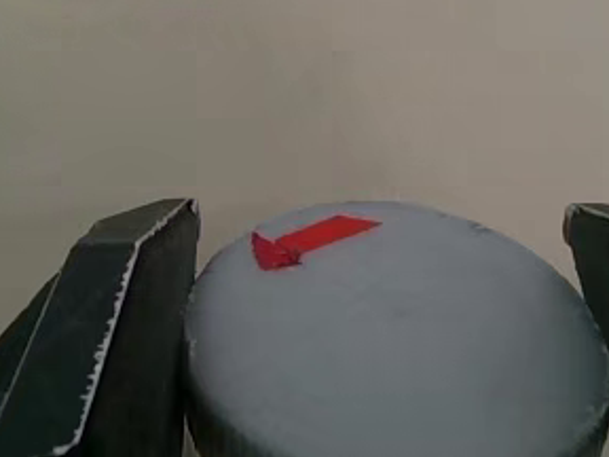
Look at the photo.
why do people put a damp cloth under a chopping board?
It stops the board sliding around while you cut.
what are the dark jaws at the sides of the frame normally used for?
They're for gripping and holding objects.
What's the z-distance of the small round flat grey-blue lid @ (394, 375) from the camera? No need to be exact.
Roughly 82 millimeters from the viewpoint.
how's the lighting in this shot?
Dim but usable
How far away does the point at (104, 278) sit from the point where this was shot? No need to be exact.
73 millimeters.
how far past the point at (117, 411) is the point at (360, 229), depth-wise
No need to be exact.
About 32 millimeters further away.
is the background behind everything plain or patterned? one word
Plain
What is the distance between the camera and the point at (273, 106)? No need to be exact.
It's about 142 millimeters away.
